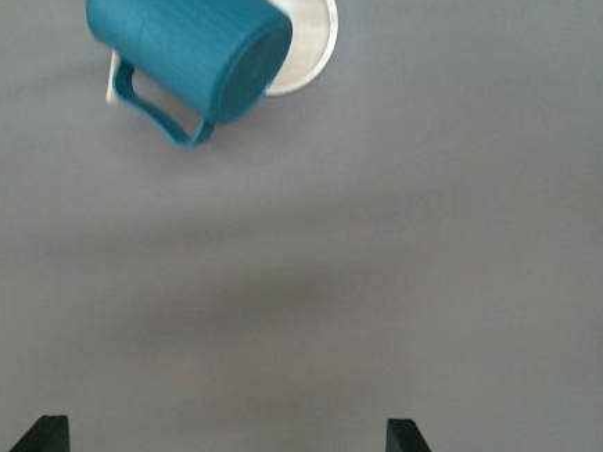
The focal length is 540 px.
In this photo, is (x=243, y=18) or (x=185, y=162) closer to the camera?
(x=243, y=18)

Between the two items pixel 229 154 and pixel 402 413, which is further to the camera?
pixel 402 413

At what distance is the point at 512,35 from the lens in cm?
57.7

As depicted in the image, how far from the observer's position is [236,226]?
583mm

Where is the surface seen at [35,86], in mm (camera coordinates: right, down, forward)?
(-270, -142, 526)

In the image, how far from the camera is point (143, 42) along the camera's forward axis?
311 millimetres

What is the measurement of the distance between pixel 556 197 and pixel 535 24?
19.0 cm

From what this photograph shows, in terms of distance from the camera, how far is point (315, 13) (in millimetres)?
536

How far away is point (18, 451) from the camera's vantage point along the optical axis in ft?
0.407

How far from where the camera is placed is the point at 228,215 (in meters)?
0.579

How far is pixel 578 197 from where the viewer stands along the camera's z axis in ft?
2.051

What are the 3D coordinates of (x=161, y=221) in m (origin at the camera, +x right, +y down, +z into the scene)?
(-0.151, -0.005, 0.571)

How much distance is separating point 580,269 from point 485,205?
0.468 ft

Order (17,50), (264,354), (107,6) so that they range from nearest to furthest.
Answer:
(107,6) < (17,50) < (264,354)

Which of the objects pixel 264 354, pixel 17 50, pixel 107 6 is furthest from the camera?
pixel 264 354

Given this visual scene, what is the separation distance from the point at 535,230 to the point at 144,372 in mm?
474

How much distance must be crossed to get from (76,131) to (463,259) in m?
0.445

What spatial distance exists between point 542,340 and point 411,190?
24.9cm

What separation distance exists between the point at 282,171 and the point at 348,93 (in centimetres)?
10.7

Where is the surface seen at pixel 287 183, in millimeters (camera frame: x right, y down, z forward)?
(-16, -46, 580)

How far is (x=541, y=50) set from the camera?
584 millimetres

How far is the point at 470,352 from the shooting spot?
65.0 cm

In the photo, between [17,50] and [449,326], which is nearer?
[17,50]
